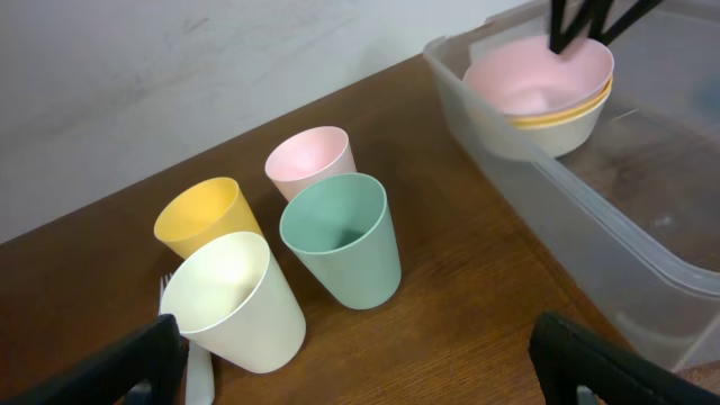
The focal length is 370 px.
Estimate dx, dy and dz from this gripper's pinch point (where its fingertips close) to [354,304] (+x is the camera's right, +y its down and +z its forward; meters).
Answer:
(-0.005, 0.042, 0.179)

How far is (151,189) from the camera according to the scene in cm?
56.2

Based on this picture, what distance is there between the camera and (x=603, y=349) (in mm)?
71

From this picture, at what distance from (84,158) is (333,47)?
419mm

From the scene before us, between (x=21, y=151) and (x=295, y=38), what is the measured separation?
0.431 meters

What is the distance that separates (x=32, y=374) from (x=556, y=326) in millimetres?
468

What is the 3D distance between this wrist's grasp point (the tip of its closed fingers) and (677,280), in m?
0.130

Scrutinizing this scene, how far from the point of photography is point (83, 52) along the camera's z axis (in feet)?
1.579

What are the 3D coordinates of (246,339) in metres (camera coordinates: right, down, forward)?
(-0.072, 0.085, 0.227)

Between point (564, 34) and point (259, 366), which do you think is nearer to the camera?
point (259, 366)

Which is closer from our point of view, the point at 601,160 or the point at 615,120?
the point at 601,160

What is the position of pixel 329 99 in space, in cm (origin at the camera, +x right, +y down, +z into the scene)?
(-5.4, -16.9, 59.3)

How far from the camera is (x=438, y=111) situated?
459 millimetres

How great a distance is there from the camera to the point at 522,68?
366 mm

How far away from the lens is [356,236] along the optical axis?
1.018 ft

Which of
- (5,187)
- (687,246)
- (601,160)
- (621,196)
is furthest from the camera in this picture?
(5,187)

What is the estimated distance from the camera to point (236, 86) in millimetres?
560

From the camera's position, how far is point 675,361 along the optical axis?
180mm

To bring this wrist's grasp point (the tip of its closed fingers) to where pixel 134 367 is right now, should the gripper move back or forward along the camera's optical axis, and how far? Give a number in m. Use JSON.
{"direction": "back", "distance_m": 0.020}

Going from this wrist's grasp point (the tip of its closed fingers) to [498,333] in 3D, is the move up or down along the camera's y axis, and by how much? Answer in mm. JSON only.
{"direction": "down", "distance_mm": 50}

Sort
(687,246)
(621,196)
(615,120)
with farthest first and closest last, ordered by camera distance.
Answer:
(615,120), (621,196), (687,246)

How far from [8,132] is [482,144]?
632 millimetres

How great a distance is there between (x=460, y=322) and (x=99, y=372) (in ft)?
0.728

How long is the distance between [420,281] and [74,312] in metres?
0.383

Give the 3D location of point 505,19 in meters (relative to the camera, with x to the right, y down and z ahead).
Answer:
(0.143, -0.183, 0.361)

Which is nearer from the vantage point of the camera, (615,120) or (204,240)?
(204,240)

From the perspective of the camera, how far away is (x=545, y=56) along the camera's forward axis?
357 millimetres
